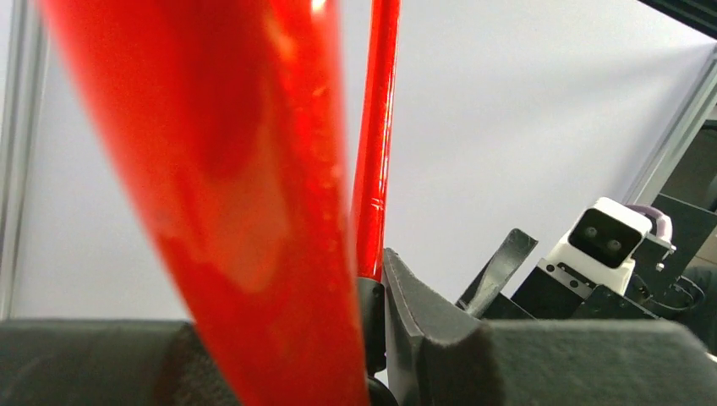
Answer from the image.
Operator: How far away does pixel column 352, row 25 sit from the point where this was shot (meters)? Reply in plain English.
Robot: In this image, the depth of pixel column 352, row 25 is roughly 0.519 meters.
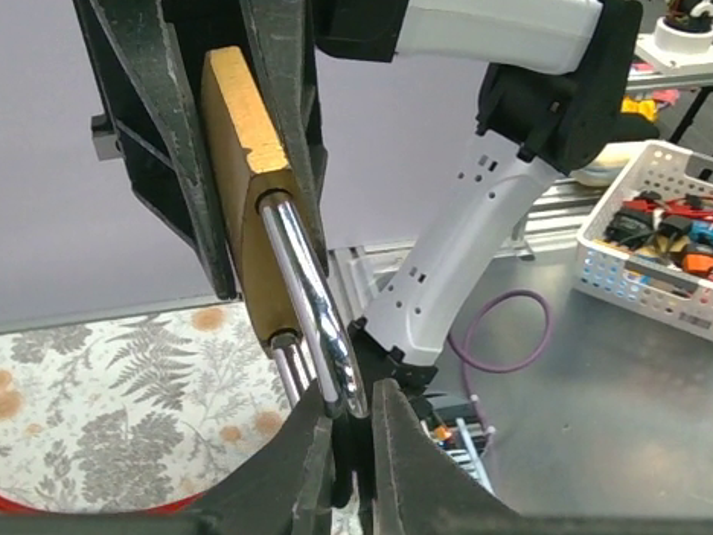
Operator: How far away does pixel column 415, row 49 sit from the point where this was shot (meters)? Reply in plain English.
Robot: In this image, the depth of pixel column 415, row 49 is roughly 0.359 meters.
